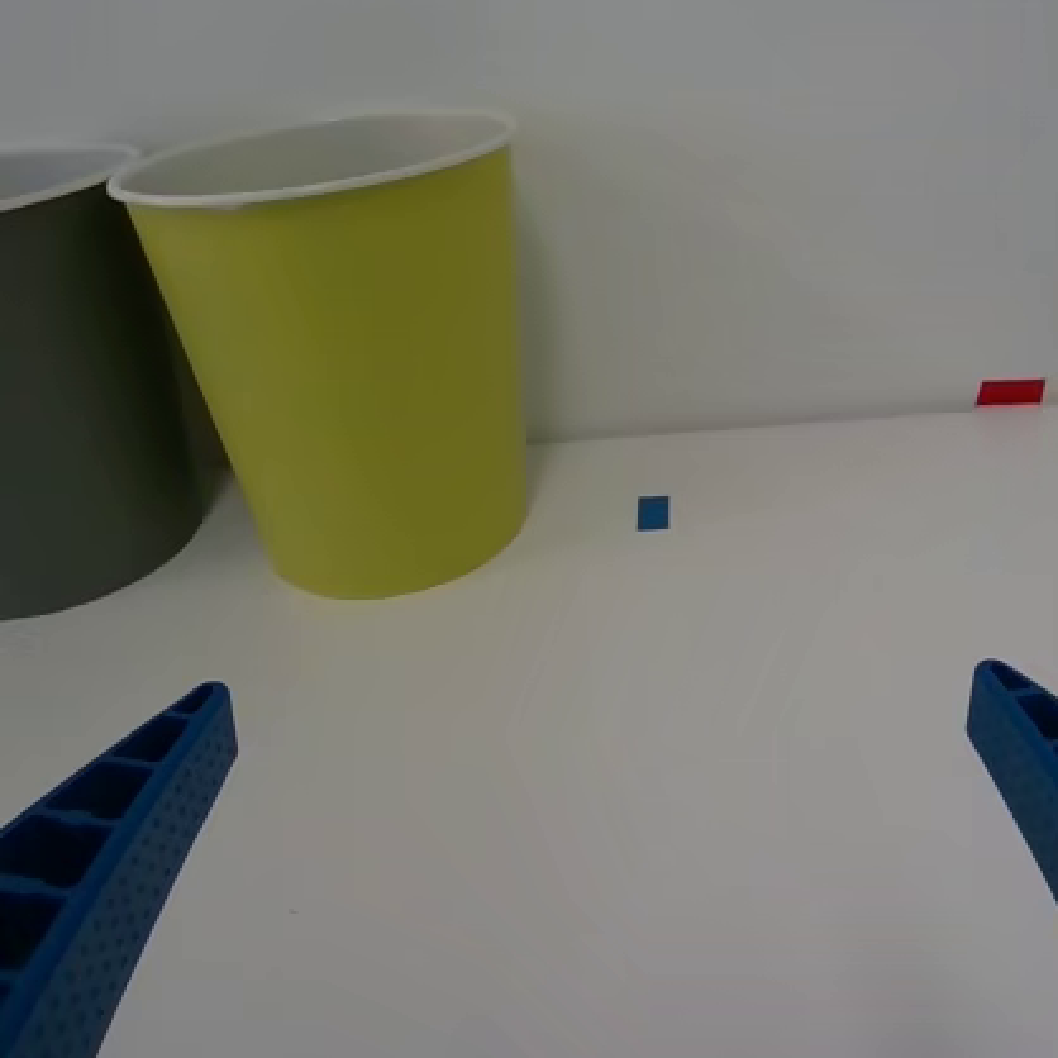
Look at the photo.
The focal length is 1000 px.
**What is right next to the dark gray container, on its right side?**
A yellow-green container

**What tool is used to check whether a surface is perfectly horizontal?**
A spirit level

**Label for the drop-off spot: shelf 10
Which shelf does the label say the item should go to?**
The label says it should go to shelf 10.

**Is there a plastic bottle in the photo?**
No, there isn't

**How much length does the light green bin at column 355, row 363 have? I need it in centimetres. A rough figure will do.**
28

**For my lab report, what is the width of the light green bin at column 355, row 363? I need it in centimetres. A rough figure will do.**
17

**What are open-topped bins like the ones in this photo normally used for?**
Holding trash or other items

